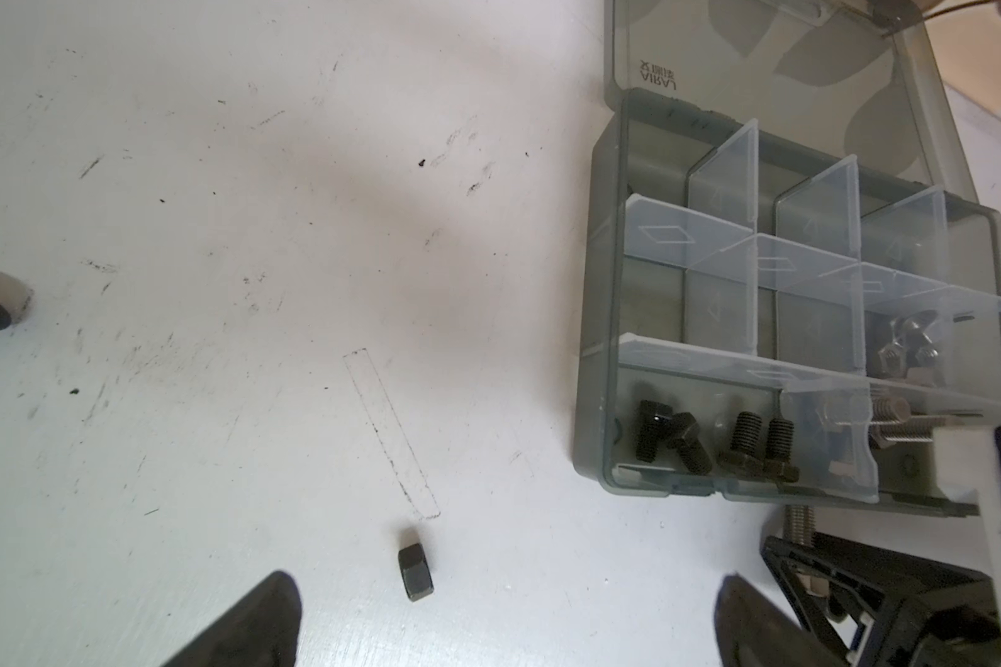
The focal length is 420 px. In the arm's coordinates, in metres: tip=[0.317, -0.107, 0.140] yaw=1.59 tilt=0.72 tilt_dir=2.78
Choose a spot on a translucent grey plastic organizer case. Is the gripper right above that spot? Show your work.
Translucent grey plastic organizer case: pixel (767, 253)
Where the gripper would land: (430, 513)
Offset right in the picture ≈ 0.179 m
Offset up in the picture ≈ 0.132 m
Picture right, in the arm's axes = (cos(yaw), sin(yaw)) = (cos(1.59), sin(1.59)) = (-0.019, 1.000)
Picture up, in the arm's axes = (-sin(yaw), cos(yaw)) = (-1.000, -0.019)
Move = offset right × picture right + offset up × picture up = 0.179 × (-0.019, 1.000) + 0.132 × (-1.000, -0.019) = (-0.135, 0.176) m
New position = tip + move = (0.317, -0.107) + (-0.135, 0.176) = (0.182, 0.069) m
Length of the move = √((-0.135)² + 0.176²) = 0.222 m
Lined up (within 0.02 m)? 0.222 ≥ 0.02, so no
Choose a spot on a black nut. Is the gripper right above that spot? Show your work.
Black nut: pixel (415, 570)
Where the gripper would land: (430, 513)
Offset right in the picture ≈ -0.008 m
Offset up in the picture ≈ -0.021 m
Picture right, in the arm's axes = (cos(yaw), sin(yaw)) = (cos(1.59), sin(1.59)) = (-0.019, 1.000)
Picture up, in the arm's axes = (-sin(yaw), cos(yaw)) = (-1.000, -0.019)
Move = offset right × picture right + offset up × picture up = -0.008 × (-0.019, 1.000) + (-0.021) × (-1.000, -0.019) = (0.021, -0.008) m
New position = tip + move = (0.317, -0.107) + (0.021, -0.008) = (0.338, -0.115) m
Length of the move = √(0.021² + (-0.008)²) = 0.022 m
Lined up (within 0.02 m)? 0.022 ≥ 0.02, so no
